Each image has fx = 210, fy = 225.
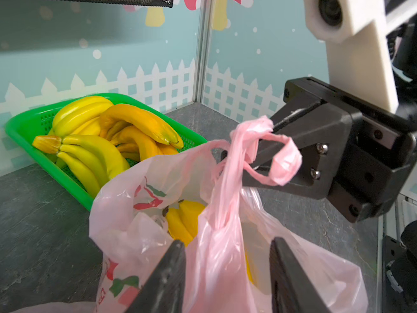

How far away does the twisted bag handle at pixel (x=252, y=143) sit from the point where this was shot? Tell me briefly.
It's 12.2 cm away.

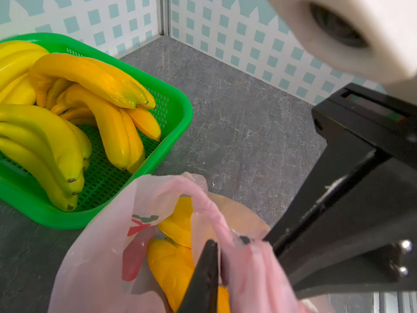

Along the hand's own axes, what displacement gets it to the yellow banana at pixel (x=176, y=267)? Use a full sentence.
Go 5.9 cm to the left, 14.8 cm down and 9.9 cm forward.

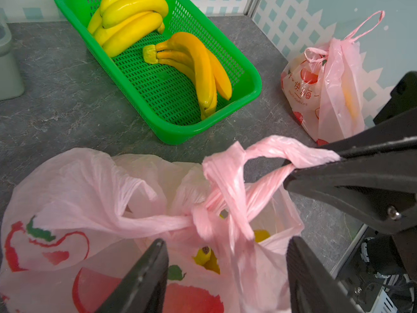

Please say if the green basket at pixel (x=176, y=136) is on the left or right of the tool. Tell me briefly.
left

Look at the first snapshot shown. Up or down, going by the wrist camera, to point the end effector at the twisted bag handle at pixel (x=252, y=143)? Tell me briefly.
Up, in its own frame.

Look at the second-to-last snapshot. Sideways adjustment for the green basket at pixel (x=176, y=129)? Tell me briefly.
My estimate is 7.9 cm to the left.

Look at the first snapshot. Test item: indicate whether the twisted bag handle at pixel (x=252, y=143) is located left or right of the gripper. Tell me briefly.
I'm going with right.

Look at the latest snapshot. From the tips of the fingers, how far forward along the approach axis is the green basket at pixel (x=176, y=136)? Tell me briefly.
It's 22.9 cm.

